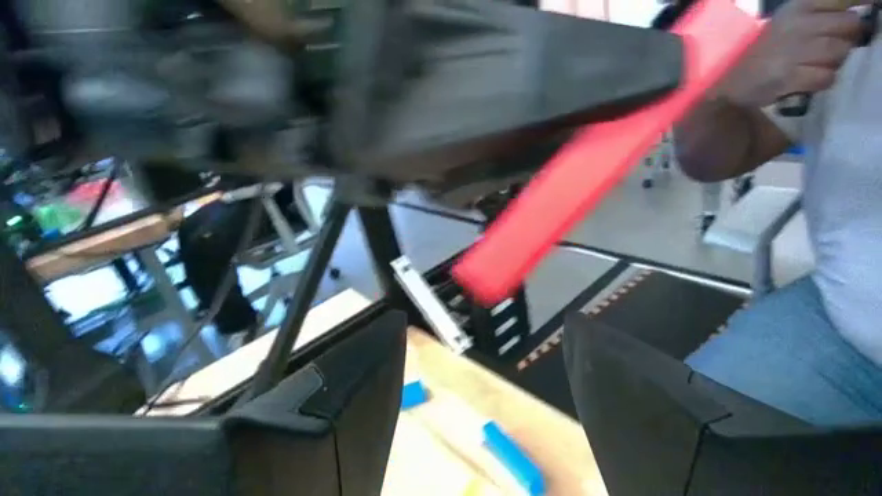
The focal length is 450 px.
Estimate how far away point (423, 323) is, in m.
0.635
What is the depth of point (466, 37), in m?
0.118
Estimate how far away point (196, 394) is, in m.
0.577
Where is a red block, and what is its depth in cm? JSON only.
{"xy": [718, 28], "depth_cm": 10.8}
